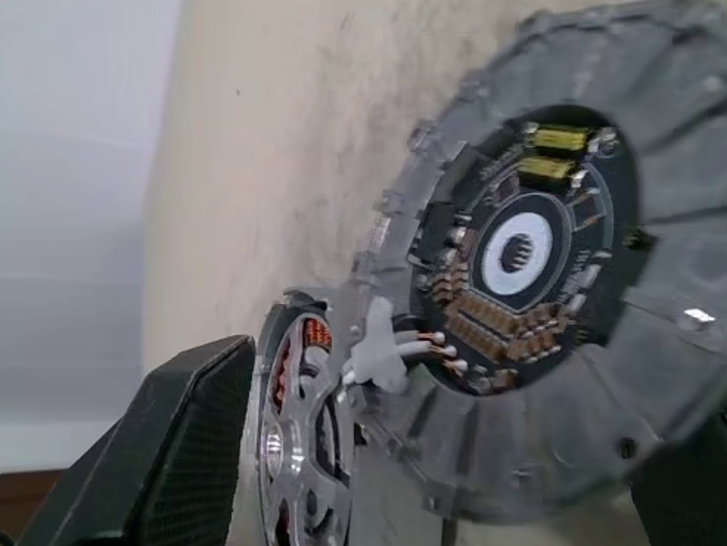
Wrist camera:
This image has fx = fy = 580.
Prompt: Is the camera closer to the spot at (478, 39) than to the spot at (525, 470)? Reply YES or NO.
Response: NO

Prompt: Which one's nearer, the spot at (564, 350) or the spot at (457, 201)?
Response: the spot at (564, 350)

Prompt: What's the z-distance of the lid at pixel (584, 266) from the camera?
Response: 0.085 m

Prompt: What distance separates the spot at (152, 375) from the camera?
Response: 0.080 m

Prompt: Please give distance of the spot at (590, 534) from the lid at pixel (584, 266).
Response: 0.049 m

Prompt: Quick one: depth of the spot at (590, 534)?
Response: 0.098 m

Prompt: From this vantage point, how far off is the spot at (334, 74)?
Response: 0.233 m

